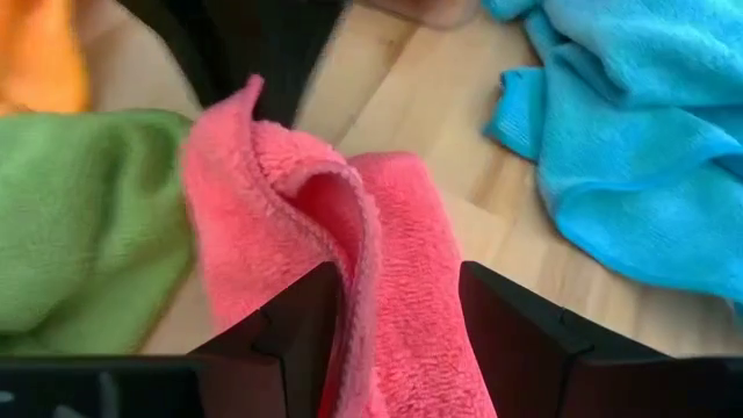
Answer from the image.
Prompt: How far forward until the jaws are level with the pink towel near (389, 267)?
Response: Something like 3.0 cm.

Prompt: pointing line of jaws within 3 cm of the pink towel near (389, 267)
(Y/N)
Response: Y

